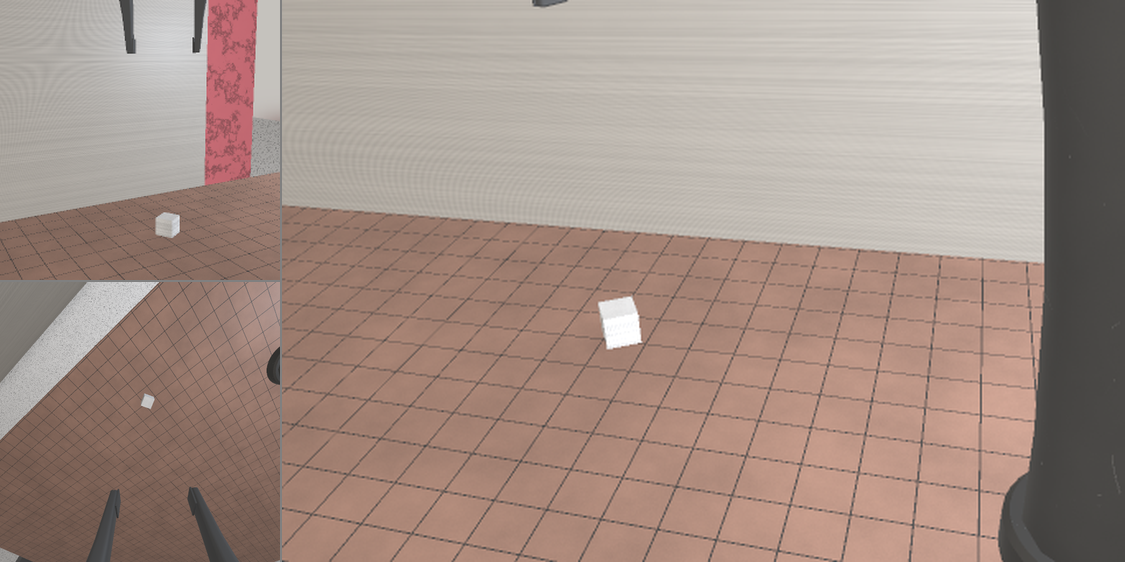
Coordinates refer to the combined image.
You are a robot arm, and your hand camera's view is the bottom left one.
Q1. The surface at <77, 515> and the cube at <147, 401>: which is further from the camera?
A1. the surface at <77, 515>

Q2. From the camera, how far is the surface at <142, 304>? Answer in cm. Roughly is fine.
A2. 26 centimetres

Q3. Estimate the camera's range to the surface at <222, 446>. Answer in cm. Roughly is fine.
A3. 39 centimetres

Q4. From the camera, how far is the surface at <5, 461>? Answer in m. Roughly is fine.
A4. 0.41 metres

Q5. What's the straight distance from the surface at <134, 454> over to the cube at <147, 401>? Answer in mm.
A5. 163 millimetres

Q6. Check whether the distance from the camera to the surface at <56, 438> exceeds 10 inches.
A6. yep

